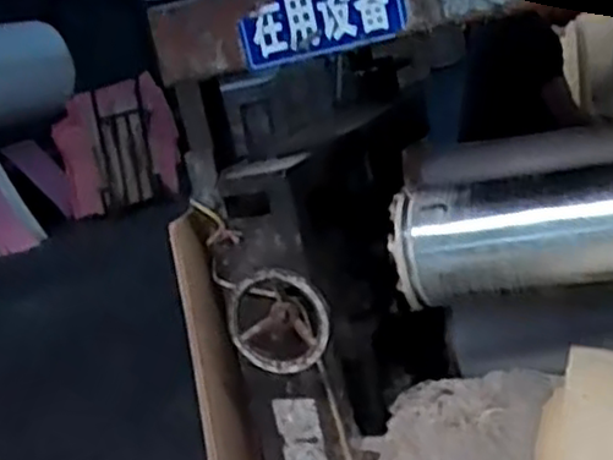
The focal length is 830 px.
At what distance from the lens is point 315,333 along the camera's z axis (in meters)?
1.217

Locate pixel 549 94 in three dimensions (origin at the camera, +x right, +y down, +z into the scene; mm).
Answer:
(655, -364, 2251)

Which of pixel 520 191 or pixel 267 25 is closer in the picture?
pixel 267 25

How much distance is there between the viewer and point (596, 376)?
114.4 cm

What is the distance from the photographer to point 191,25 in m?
1.188

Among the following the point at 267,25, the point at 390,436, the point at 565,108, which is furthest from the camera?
the point at 565,108

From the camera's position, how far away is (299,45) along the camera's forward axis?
1149mm

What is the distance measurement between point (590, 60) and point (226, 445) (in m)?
1.861

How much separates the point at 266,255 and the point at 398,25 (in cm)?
38.4

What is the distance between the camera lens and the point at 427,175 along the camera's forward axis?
55.02 inches

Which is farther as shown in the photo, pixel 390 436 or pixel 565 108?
pixel 565 108

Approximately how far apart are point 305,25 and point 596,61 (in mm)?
1731

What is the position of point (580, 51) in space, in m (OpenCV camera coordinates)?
(0.877, -0.569, 2.677)

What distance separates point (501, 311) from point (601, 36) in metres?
1.420

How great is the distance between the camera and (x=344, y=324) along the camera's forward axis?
1.413 meters

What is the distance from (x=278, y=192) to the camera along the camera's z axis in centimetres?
122.1

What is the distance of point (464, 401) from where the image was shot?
1.302 m

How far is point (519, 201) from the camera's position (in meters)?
1.319

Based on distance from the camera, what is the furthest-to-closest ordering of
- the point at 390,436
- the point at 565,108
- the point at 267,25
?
the point at 565,108 → the point at 390,436 → the point at 267,25

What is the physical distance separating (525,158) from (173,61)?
1.906ft

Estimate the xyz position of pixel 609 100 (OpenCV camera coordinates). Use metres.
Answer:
(0.918, -0.390, 2.531)
